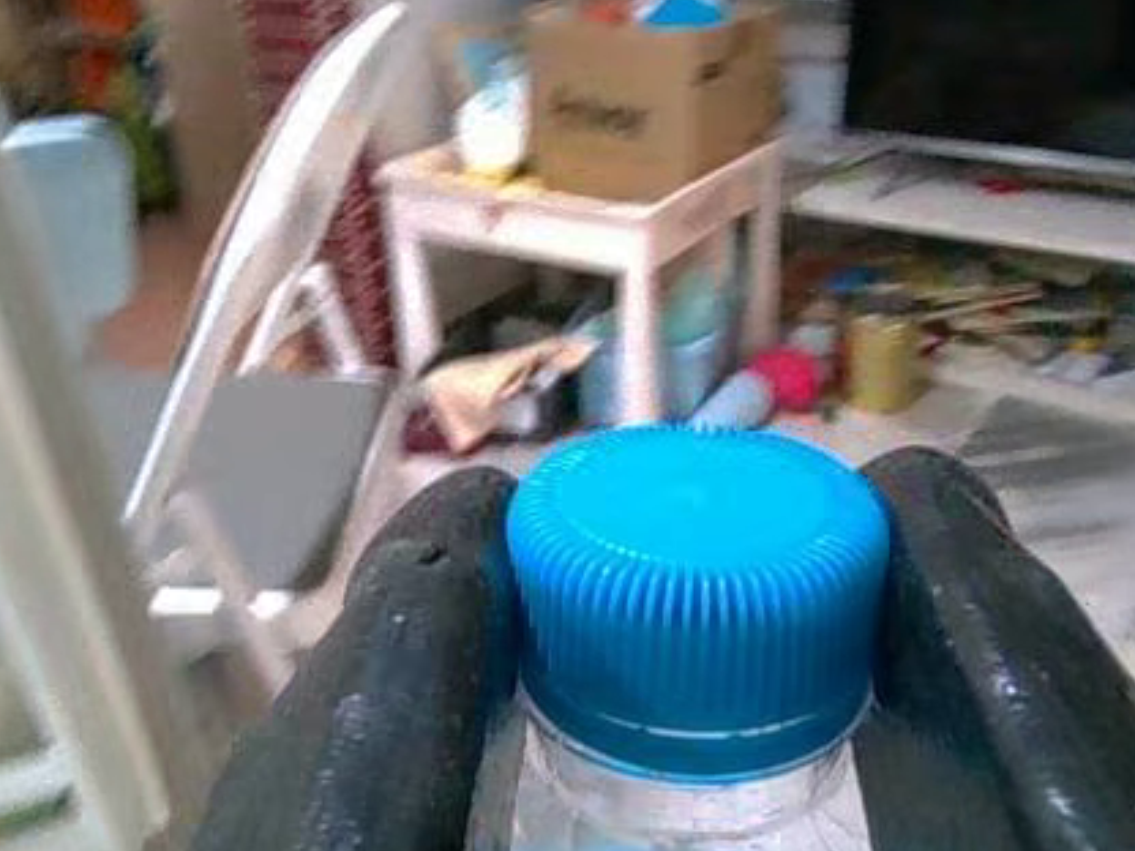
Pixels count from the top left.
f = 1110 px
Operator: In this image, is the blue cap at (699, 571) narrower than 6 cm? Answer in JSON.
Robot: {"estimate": true}
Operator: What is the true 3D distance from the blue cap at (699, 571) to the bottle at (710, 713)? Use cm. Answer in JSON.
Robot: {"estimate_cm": 1.0}
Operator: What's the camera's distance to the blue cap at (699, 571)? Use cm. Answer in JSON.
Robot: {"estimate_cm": 7.4}
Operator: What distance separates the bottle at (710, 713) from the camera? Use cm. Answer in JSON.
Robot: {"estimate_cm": 7.7}
